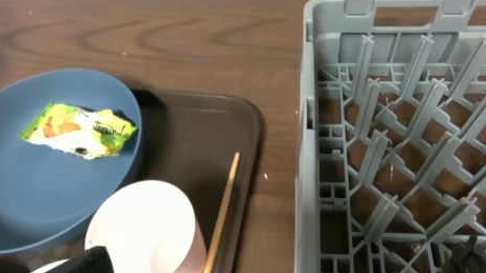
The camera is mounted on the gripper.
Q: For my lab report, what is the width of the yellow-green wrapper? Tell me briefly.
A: Something like 49 millimeters.
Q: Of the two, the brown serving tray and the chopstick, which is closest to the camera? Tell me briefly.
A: The nearer one is the chopstick.
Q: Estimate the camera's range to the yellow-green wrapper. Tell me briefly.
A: 349 millimeters, roughly.
